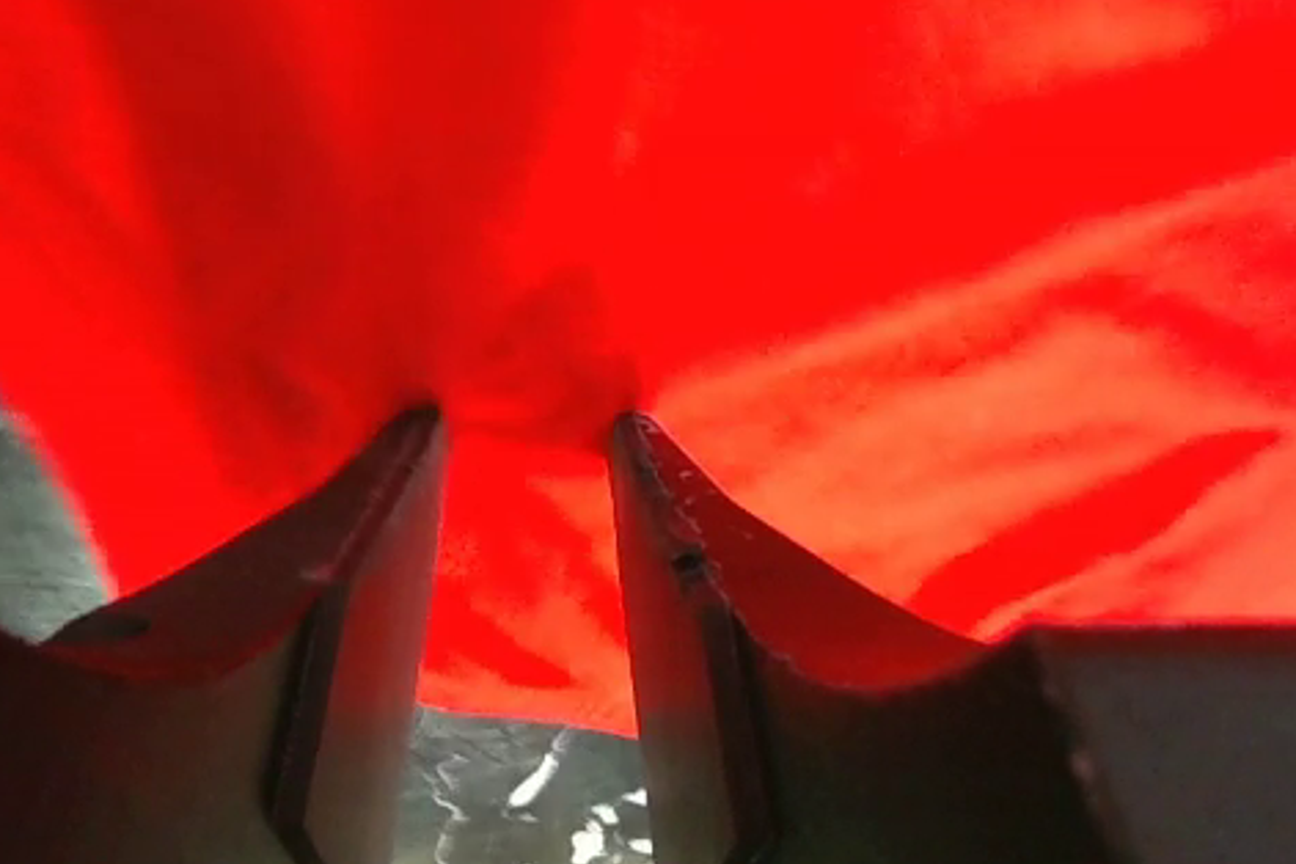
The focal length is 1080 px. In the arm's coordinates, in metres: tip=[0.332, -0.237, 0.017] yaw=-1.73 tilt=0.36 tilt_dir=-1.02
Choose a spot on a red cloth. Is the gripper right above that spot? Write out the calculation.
Red cloth: at (846, 53)
Spot straight below the gripper: (512, 428)
Offset right in the picture ≈ 0.040 m
Offset up in the picture ≈ 0.053 m
Picture right, in the arm's axes = (cos(yaw), sin(yaw)) = (cos(-1.73), sin(-1.73)) = (-0.159, -0.987)
Picture up, in the arm's axes = (-sin(yaw), cos(yaw)) = (0.987, -0.159)
Move = offset right × picture right + offset up × picture up = 0.040 × (-0.159, -0.987) + 0.053 × (0.987, -0.159) = (0.046, -0.048) m
Goal = tip + move = (0.332, -0.237) + (0.046, -0.048) = (0.378, -0.285) m
Length of the move = √(0.046² + (-0.048)²) = 0.066 m
Lined up (within 0.02 m)? 0.066 ≥ 0.02, so no
